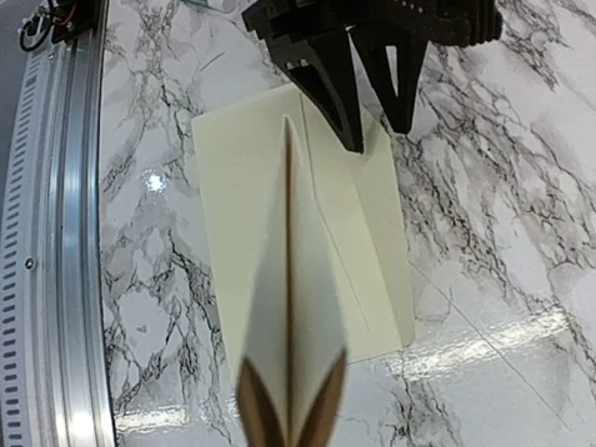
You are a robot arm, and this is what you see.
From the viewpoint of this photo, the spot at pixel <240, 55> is 365 mm away.
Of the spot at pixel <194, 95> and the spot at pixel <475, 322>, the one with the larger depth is the spot at pixel <194, 95>.
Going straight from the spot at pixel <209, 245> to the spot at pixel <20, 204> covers 226 mm.
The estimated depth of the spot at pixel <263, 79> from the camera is 348 mm.
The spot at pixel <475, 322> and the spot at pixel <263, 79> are 249 mm apart.
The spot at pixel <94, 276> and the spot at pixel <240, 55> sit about 228 mm from each other.
